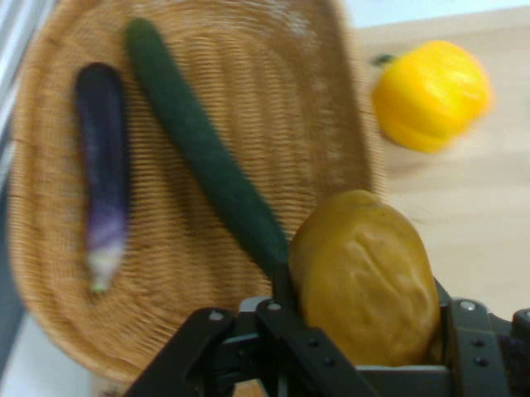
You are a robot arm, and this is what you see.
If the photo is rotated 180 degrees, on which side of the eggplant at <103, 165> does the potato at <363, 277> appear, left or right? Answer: left
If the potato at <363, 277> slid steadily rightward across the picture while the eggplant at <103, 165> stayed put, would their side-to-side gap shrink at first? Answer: no
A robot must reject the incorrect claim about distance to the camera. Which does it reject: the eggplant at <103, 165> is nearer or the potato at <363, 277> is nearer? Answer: the eggplant is nearer
